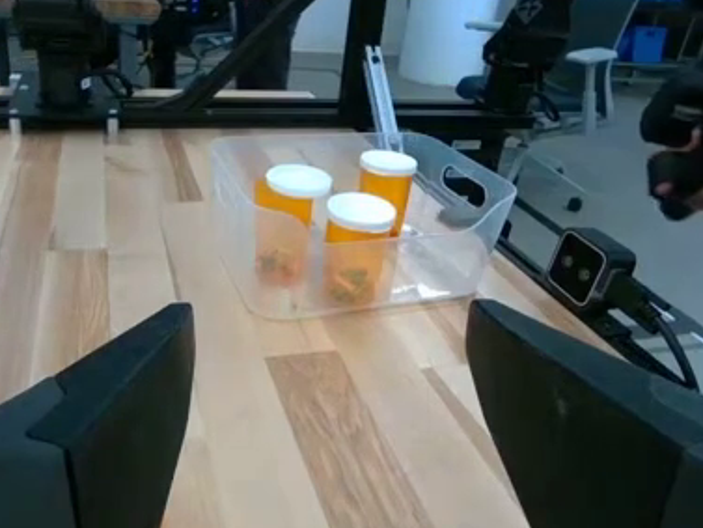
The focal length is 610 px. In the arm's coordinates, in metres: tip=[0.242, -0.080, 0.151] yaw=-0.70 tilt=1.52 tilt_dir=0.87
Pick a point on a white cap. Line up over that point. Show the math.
White cap: at (362, 211)
Spot straight below the gripper: below the picture
Offset right in the picture ≈ 0.049 m
Offset up in the picture ≈ 0.275 m
Picture right, in the arm's axes = (cos(yaw), sin(yaw)) = (cos(-0.70), sin(-0.70)) = (0.765, -0.644)
Picture up, in the arm's axes = (-sin(yaw), cos(yaw)) = (0.644, 0.765)
Move = offset right × picture right + offset up × picture up = 0.049 × (0.765, -0.644) + 0.275 × (0.644, 0.765) = (0.215, 0.179) m
Goal = tip + move = (0.242, -0.080) + (0.215, 0.179) = (0.457, 0.099) m
Distance to move = √(0.215² + 0.179²) = 0.280 m
Lined up before moving (within 0.02 m)? 0.280 ≥ 0.02, so no
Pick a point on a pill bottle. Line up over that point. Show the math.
Pill bottle: at (386, 165)
Spot straight below the gripper: below the picture
Offset right in the picture ≈ 0.069 m
Offset up in the picture ≈ 0.320 m
Picture right, in the arm's axes = (cos(yaw), sin(yaw)) = (cos(-0.70), sin(-0.70)) = (0.765, -0.644)
Picture up, in the arm's axes = (-sin(yaw), cos(yaw)) = (0.644, 0.765)
Move = offset right × picture right + offset up × picture up = 0.069 × (0.765, -0.644) + 0.320 × (0.644, 0.765) = (0.259, 0.200) m
Goal = tip + move = (0.242, -0.080) + (0.259, 0.200) = (0.501, 0.120) m
Distance to move = √(0.259² + 0.200²) = 0.327 m
Lined up before moving (within 0.02 m)? 0.327 ≥ 0.02, so no
